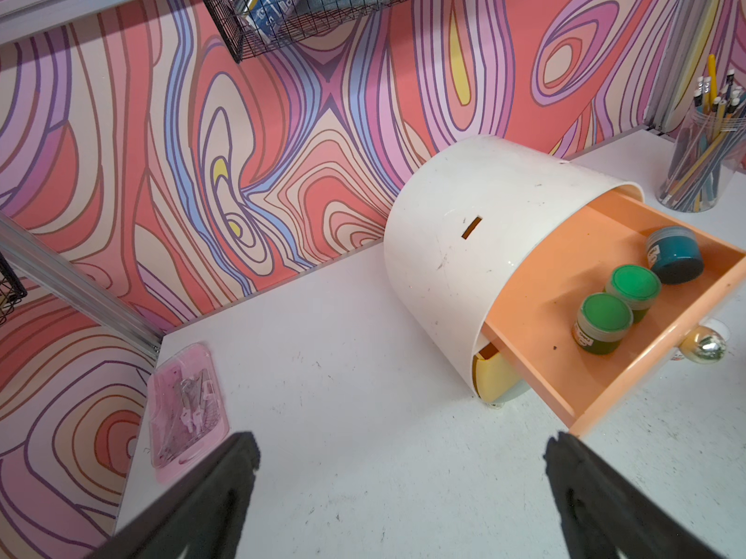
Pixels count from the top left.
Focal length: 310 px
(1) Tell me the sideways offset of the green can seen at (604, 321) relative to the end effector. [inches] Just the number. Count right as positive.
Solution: 5.9
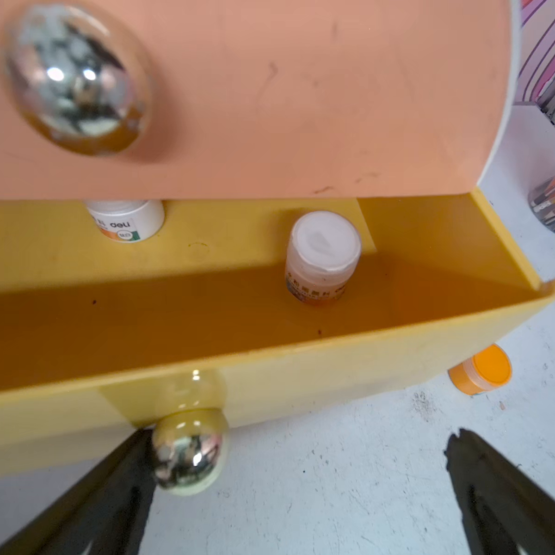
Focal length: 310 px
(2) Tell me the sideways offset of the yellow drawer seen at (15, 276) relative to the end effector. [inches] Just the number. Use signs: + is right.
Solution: -6.6
